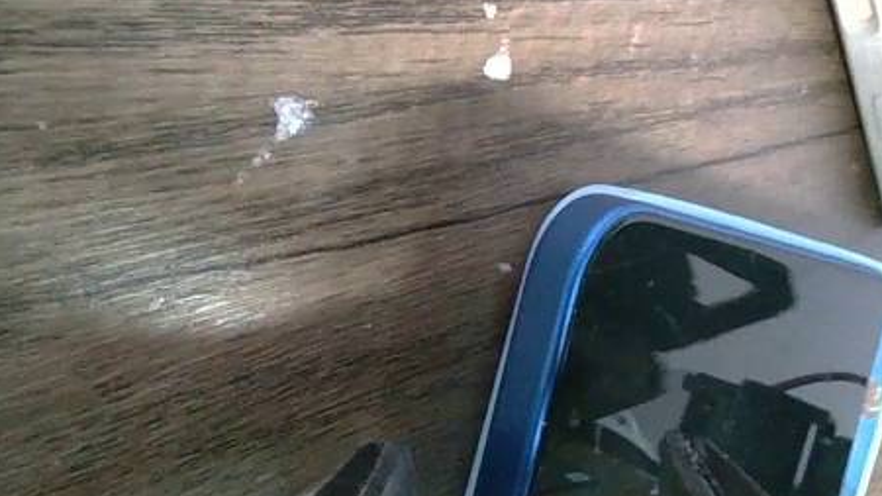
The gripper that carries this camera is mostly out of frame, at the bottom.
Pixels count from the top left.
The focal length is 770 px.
the phone at (667,316) offset from gripper (L/R) (meters; use signs: + is right) = 0.022
the phone at (667,316) depth along approach from the jaw tips (meters) = 0.038
